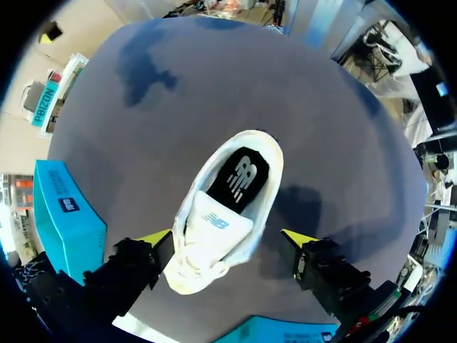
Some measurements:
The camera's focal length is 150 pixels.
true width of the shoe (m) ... 0.089
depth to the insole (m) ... 0.202
